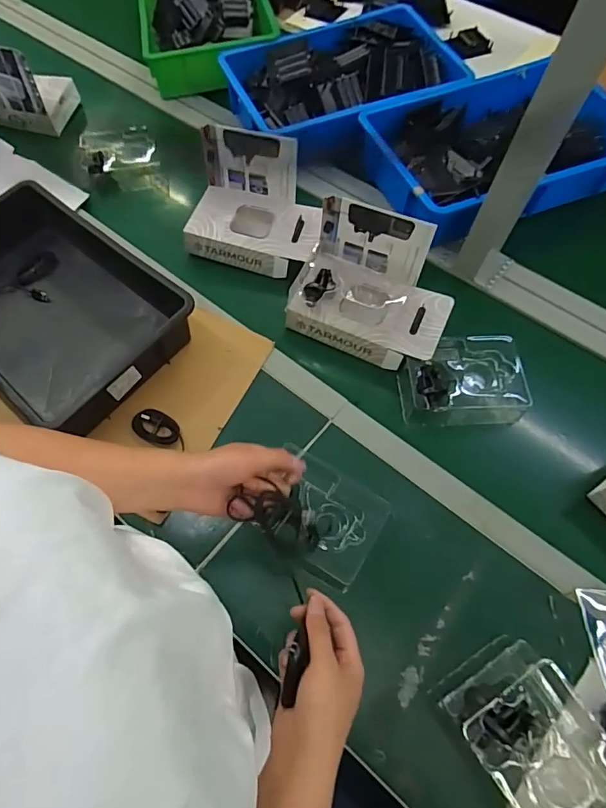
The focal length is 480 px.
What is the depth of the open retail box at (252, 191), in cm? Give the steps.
Edges: (268, 134), (245, 270)
Real span ~ 22.6 cm
Span in pixels = sqrt((268 - 245)**2 + (270 - 134)**2) = 138 px
Depth = focal length * real span / span in pixels = 480 * 22.6 / 138 = 78.6 cm
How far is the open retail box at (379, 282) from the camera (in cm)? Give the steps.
Edges: (305, 264), (449, 319)
Real span ~ 22.5 cm
Span in pixels = sqrt((449 - 305)**2 + (319 - 264)**2) = 154 px
Depth = focal length * real span / span in pixels = 480 * 22.5 / 154 = 70.1 cm
